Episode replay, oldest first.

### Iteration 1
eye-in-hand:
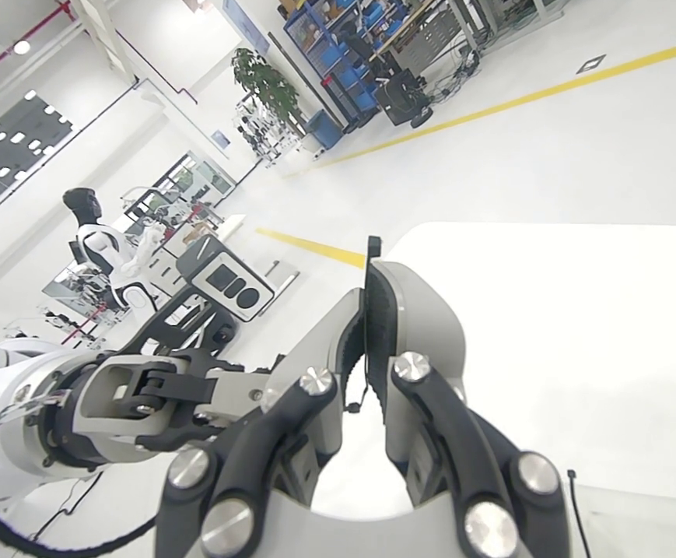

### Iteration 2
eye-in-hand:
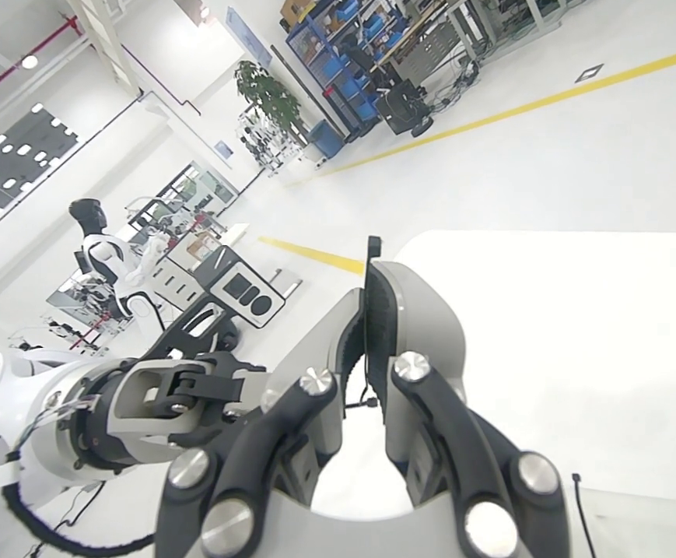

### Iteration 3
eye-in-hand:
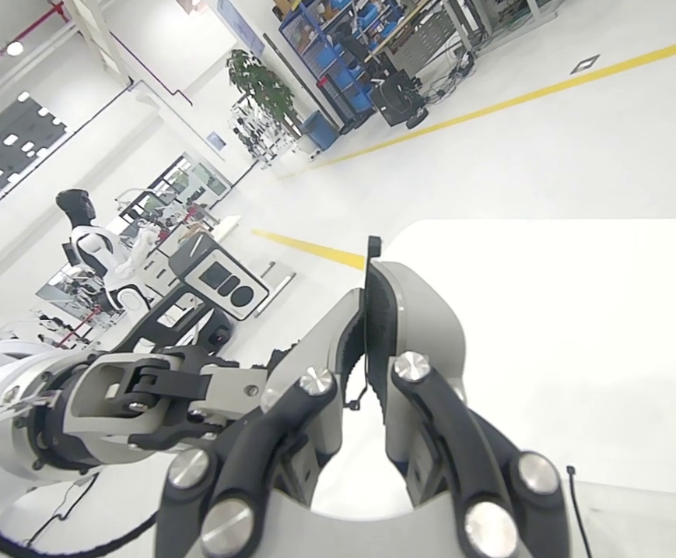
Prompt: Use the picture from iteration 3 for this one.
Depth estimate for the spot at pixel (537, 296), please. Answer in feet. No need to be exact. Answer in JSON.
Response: {"result_ft": 1}

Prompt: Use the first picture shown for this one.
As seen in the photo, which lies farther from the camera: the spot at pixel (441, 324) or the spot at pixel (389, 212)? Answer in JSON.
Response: {"result": "spot at pixel (389, 212)"}

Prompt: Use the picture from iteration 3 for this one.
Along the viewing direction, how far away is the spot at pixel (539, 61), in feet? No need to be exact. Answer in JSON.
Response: {"result_ft": 8}

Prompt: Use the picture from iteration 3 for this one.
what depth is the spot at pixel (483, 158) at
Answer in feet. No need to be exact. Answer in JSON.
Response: {"result_ft": 7}

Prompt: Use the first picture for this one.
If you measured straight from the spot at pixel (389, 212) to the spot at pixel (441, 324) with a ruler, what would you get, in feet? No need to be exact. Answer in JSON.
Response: {"result_ft": 8}

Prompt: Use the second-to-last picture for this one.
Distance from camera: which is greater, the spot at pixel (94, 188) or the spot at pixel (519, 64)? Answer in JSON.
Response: {"result": "spot at pixel (94, 188)"}

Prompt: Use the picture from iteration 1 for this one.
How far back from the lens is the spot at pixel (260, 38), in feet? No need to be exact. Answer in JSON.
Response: {"result_ft": 16}

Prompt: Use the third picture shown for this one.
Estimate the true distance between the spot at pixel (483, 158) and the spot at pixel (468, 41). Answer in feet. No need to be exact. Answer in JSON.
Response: {"result_ft": 7}

